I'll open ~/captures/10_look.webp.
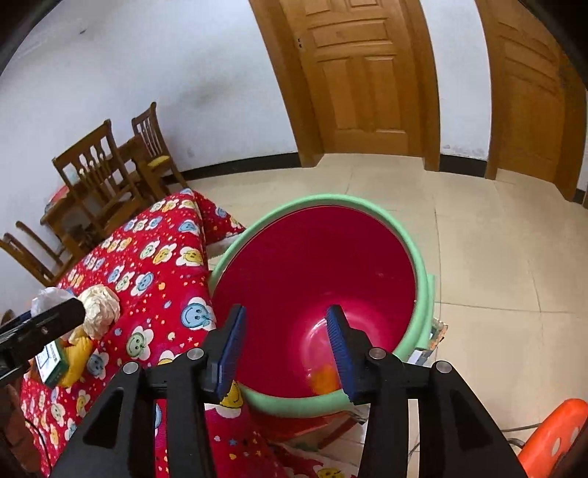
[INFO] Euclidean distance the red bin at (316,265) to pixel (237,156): 1719 millimeters
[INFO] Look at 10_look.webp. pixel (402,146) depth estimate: 1350 millimeters
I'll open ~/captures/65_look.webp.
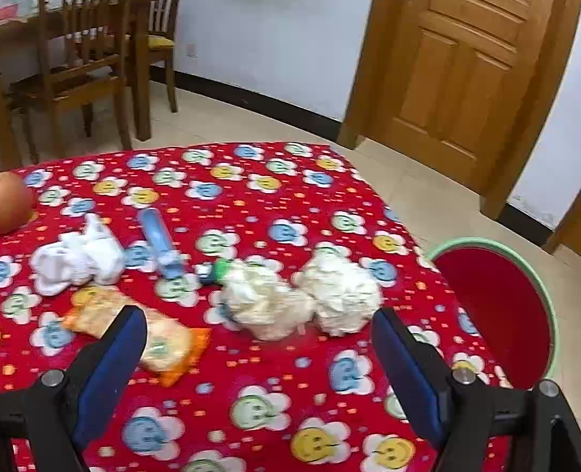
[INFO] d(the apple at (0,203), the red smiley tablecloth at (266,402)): 311 millimeters
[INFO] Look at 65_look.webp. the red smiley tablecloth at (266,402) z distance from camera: 201 millimeters
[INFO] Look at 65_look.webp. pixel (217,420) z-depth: 184 millimeters
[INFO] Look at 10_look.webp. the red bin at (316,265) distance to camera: 354 millimeters
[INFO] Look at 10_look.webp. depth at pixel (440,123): 949 millimeters
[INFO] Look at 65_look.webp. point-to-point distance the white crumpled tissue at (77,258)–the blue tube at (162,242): 80 millimeters
